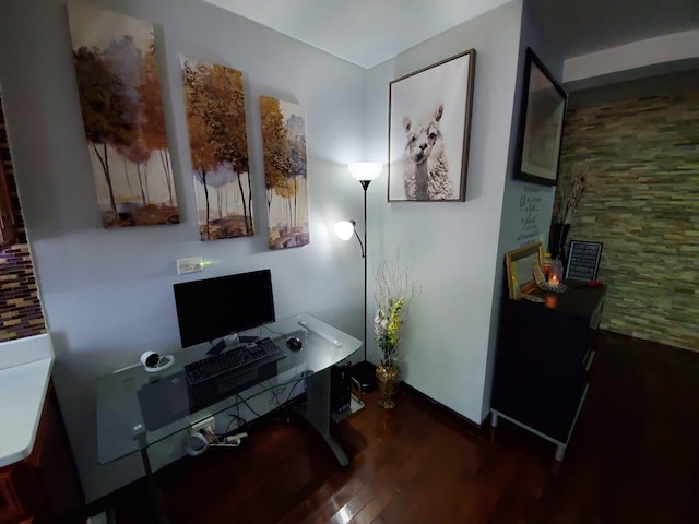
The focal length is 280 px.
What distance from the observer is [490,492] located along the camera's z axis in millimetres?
1496

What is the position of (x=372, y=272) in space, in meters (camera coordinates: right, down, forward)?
(0.20, 0.09, 2.44)

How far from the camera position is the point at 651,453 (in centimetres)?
172

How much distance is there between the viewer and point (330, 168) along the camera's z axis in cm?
207

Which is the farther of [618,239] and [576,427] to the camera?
[618,239]

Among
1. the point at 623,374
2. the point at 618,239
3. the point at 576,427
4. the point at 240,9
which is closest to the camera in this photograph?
the point at 240,9

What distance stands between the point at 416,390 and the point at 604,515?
114 cm

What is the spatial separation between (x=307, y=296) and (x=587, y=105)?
3472 mm

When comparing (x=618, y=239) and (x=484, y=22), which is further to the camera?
(x=618, y=239)

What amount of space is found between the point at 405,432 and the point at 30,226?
2.24 m

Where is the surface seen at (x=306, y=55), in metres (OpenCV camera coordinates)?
(-0.28, -1.34, 1.83)

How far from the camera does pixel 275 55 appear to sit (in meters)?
1.70

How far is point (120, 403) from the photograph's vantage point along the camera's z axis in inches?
48.6

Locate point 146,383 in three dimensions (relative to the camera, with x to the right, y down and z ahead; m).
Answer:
(-0.97, 0.58, 1.35)

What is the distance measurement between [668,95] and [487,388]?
10.5ft

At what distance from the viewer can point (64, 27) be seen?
1128 millimetres

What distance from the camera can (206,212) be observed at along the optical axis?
1.54 meters

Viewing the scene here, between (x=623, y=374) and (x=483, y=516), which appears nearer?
(x=483, y=516)

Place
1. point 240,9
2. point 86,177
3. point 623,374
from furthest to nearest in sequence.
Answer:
point 623,374 > point 240,9 > point 86,177

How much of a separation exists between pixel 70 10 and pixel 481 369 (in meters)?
2.66

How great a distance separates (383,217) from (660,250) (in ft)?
9.54

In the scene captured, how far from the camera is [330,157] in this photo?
205 cm

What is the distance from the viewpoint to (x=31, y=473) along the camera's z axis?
85cm
